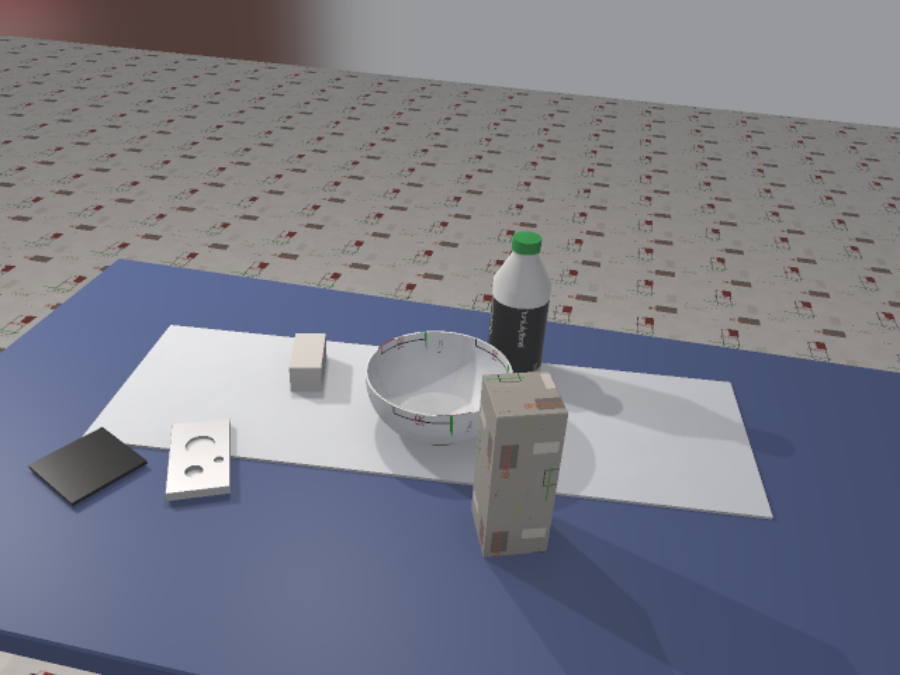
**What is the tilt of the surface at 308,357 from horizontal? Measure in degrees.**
0

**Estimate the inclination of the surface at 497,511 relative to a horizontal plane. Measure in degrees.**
90

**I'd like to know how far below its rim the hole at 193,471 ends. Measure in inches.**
0.2

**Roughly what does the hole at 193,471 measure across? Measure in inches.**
0.6

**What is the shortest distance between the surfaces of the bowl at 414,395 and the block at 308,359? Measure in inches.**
2.4

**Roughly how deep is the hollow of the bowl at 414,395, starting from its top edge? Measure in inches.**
2.3

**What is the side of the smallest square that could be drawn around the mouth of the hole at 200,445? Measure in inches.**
1.1

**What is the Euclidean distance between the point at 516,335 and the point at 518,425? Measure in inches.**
10.0

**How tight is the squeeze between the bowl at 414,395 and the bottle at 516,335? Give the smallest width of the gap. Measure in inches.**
1.0

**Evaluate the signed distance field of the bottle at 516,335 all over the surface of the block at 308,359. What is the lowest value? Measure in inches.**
7.1

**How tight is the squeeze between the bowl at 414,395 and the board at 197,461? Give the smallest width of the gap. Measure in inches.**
5.5

